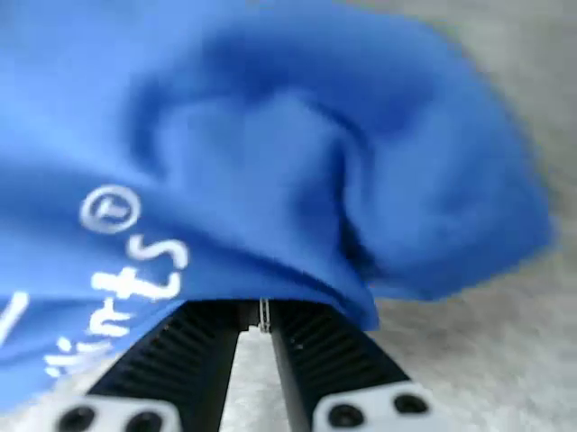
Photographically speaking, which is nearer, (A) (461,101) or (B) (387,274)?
(A) (461,101)

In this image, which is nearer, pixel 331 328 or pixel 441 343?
pixel 331 328

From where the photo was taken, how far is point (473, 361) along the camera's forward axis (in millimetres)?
144

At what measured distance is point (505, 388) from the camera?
0.150 meters

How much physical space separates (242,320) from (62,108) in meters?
0.081

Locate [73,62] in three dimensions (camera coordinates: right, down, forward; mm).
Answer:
(-58, -42, 117)

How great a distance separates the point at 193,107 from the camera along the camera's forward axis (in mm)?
119

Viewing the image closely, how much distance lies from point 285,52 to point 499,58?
53 millimetres

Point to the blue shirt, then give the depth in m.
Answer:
(297,153), 0.116 m

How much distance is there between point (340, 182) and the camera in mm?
119

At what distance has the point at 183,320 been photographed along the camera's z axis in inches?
4.00

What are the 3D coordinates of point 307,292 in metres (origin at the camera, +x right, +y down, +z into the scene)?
(0.009, 0.023, 0.114)

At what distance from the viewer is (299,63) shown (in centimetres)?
10.7

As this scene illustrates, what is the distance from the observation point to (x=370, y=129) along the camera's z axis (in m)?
0.113

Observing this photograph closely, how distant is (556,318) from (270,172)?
0.106 m

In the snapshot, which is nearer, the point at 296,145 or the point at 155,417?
the point at 155,417

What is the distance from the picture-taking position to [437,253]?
0.121 meters
